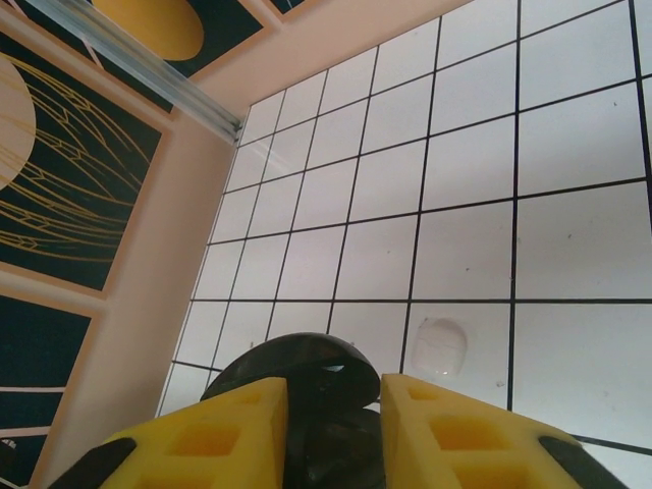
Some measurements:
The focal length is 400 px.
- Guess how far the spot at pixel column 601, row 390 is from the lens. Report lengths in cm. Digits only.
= 28.3
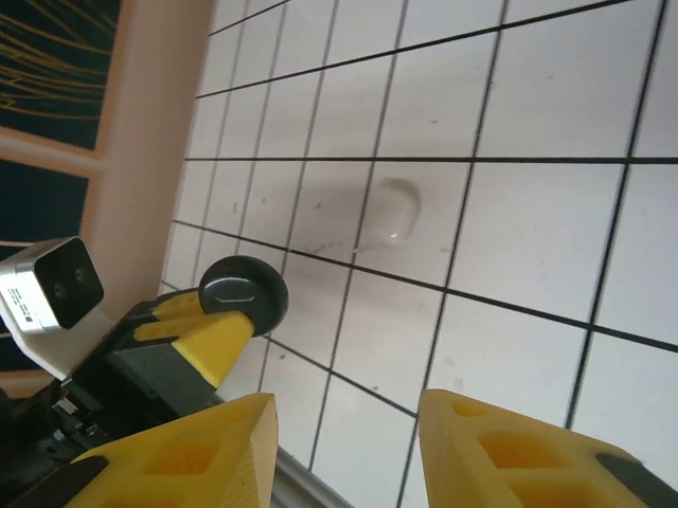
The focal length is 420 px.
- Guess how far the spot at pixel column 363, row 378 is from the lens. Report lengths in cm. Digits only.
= 36.2
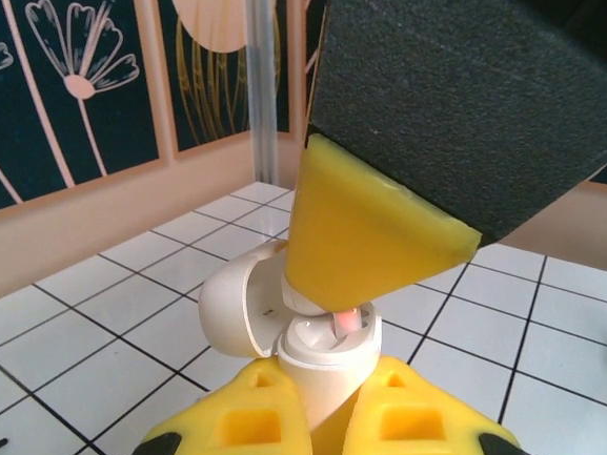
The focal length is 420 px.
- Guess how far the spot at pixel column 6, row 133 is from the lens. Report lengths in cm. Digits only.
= 53.0
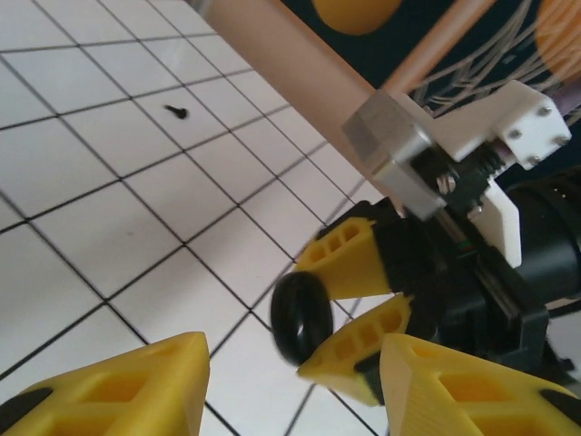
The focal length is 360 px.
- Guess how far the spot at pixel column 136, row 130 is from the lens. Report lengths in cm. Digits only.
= 44.1
